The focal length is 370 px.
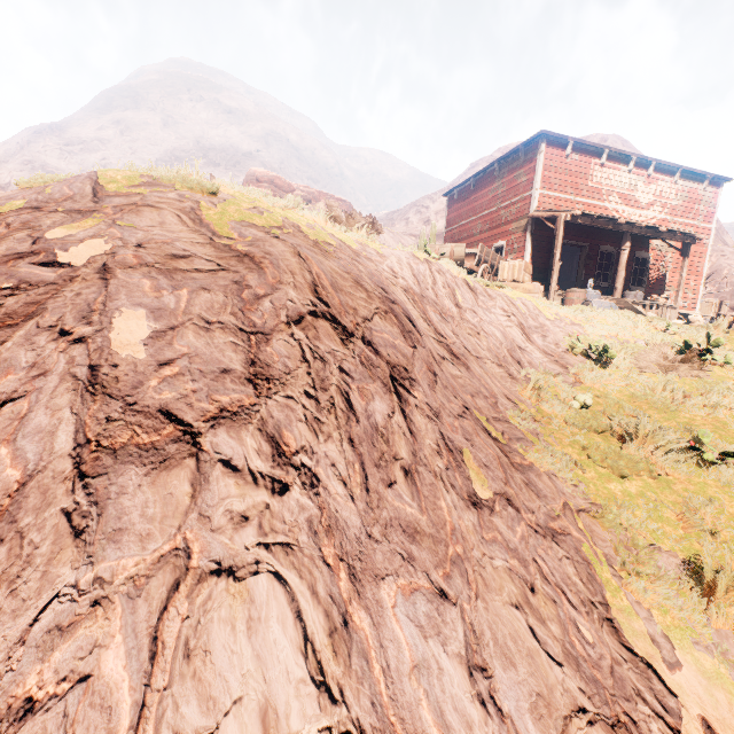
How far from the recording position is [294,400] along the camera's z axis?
6.87 feet

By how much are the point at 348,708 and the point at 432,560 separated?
0.81 metres

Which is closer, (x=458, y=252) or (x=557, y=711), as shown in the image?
(x=557, y=711)

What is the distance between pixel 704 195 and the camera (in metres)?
17.0

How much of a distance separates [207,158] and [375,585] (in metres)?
90.2

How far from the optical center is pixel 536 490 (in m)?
3.14

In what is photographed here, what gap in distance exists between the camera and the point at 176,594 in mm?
1254

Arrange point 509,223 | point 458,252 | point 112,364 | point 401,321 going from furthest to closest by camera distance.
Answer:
1. point 509,223
2. point 458,252
3. point 401,321
4. point 112,364

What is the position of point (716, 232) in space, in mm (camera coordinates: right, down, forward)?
(44604, -17212, 46875)

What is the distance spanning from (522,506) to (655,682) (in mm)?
1144

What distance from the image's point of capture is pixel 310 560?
61.4 inches

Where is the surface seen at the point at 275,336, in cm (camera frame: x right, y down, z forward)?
(-60, -20, 242)

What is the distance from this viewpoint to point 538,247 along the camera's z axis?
15148 millimetres

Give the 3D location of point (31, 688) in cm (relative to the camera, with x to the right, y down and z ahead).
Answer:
(-97, 93, 106)

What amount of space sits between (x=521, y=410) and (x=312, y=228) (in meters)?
3.82

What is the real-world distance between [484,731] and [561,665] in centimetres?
74

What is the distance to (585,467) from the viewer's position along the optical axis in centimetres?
386

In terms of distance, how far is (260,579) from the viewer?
142 centimetres

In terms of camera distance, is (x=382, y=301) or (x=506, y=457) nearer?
(x=506, y=457)

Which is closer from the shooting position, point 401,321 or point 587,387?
point 401,321

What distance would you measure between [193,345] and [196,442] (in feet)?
2.08

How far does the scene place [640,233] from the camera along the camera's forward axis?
45.4ft

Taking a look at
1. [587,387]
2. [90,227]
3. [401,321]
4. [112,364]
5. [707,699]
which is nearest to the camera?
[112,364]
